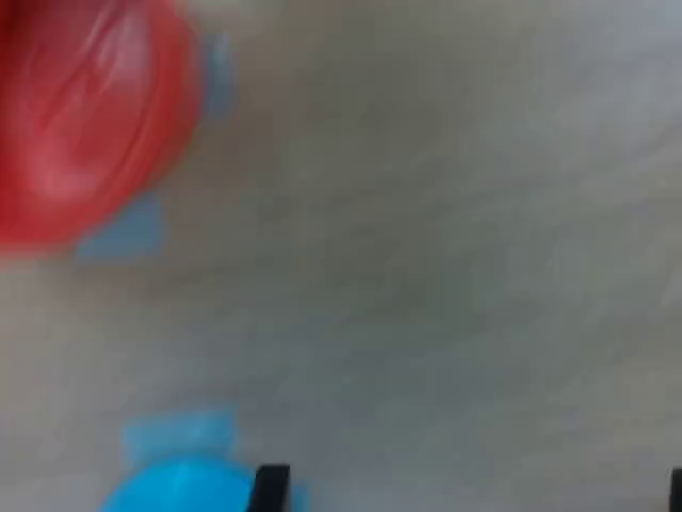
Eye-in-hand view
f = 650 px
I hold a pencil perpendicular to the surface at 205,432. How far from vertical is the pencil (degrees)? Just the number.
1
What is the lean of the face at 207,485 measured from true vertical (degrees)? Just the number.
6
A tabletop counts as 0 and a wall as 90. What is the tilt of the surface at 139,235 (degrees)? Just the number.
0
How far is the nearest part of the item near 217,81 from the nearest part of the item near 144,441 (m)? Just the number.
0.11
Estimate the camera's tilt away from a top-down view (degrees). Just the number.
12
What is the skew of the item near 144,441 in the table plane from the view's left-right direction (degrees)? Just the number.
8
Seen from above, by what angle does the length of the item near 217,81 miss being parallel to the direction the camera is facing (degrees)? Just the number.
5
